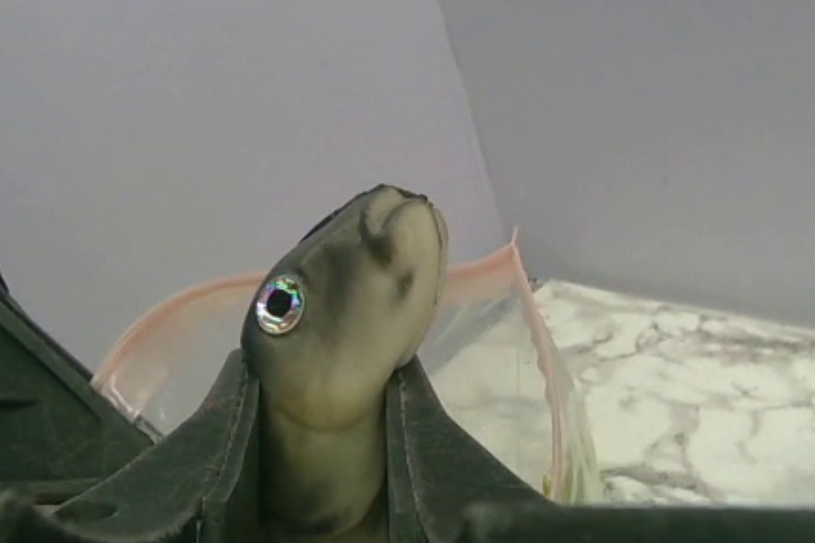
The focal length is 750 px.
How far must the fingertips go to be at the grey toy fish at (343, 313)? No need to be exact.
3 centimeters
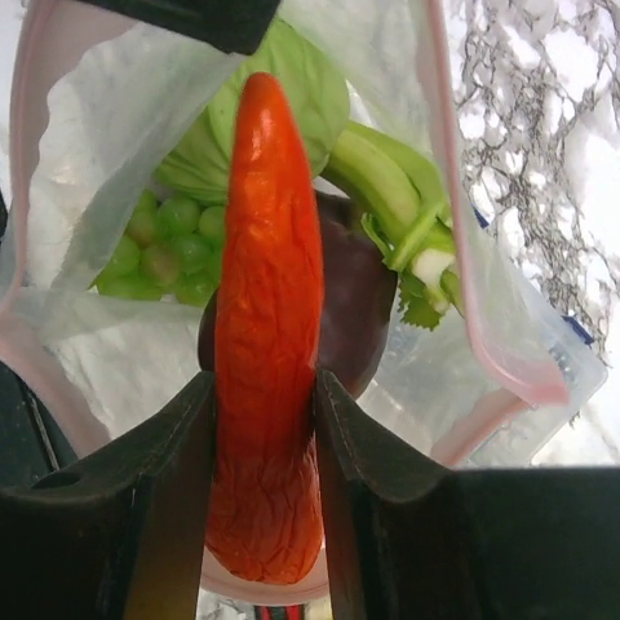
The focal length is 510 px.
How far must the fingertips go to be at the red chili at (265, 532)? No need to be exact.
4 centimeters
